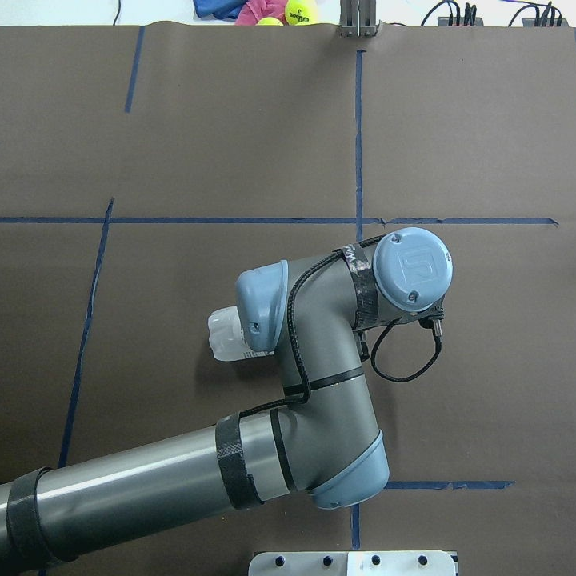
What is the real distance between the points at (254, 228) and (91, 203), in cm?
26.7
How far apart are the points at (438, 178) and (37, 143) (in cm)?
67.6
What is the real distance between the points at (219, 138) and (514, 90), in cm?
51.9
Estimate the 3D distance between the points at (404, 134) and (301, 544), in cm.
65.5
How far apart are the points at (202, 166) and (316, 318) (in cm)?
55.3
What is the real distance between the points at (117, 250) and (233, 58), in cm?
41.2
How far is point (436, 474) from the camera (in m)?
0.763
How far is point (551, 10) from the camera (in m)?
1.142
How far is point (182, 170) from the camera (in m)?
0.929
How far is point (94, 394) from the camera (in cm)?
79.5
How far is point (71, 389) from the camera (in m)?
0.797
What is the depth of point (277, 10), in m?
1.148
